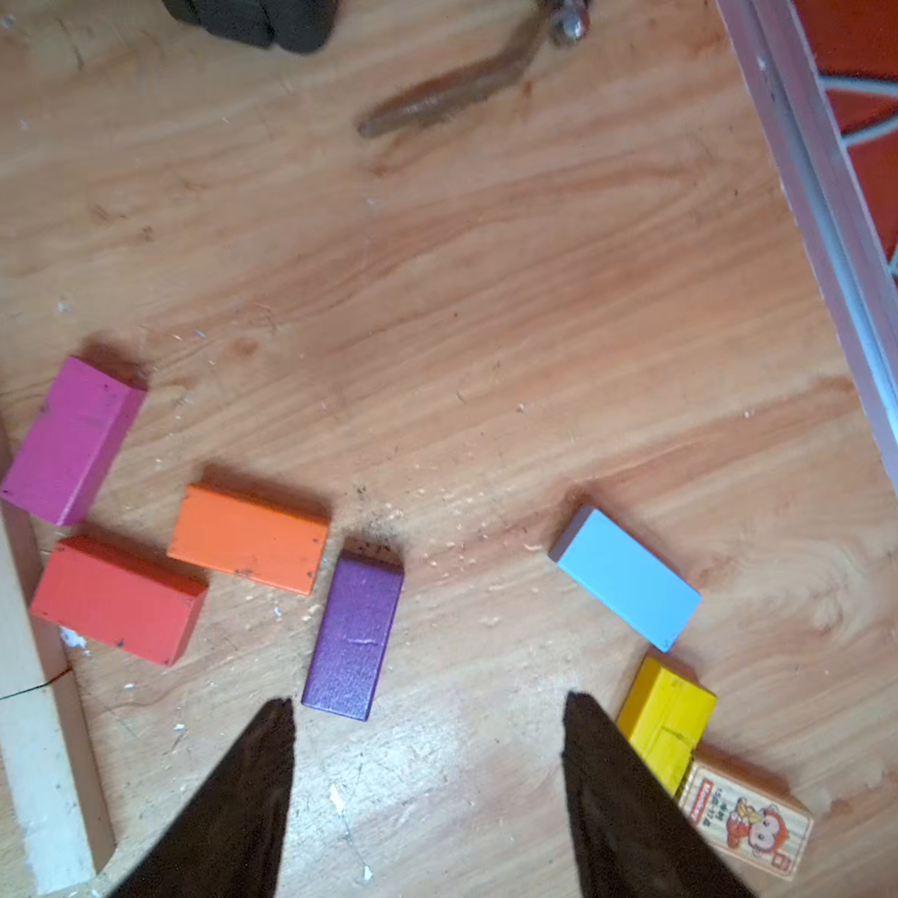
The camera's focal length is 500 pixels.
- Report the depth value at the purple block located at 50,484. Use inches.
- 8.1 in
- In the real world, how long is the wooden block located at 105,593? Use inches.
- 2.5 in
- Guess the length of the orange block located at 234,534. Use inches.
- 2.4 in
